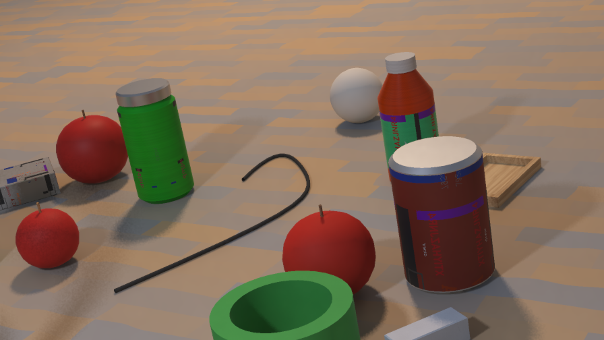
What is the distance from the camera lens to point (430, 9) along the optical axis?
1726mm

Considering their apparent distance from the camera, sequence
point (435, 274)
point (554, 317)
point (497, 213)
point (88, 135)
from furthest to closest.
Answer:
point (88, 135) > point (497, 213) > point (435, 274) > point (554, 317)

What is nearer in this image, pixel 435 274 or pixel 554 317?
pixel 554 317

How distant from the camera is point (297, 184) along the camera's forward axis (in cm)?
107.6

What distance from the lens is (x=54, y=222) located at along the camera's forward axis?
95.8cm

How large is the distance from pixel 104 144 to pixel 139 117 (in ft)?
0.379

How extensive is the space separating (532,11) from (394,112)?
686mm

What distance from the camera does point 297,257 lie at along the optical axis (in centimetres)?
79.5

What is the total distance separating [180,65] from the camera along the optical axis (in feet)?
5.431

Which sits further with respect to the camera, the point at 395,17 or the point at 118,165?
the point at 395,17

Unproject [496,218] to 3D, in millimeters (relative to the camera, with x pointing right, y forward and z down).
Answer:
(177, 917, 44)

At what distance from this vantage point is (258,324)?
0.771 meters

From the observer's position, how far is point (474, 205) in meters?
0.778

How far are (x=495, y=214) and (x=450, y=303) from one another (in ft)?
0.537

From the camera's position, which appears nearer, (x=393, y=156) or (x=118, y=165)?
(x=393, y=156)

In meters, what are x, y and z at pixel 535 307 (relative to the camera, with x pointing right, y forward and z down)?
(0.177, 0.762, 0.104)

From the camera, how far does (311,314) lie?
0.771m

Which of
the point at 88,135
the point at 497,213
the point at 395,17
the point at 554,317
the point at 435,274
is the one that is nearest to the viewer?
the point at 554,317

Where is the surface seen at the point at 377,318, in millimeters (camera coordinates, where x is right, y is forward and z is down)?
(59, 787, 116)

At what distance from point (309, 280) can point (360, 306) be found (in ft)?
0.226

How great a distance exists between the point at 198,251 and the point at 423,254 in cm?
24.9

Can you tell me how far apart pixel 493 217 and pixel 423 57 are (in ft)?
1.874

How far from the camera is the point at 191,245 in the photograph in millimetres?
976
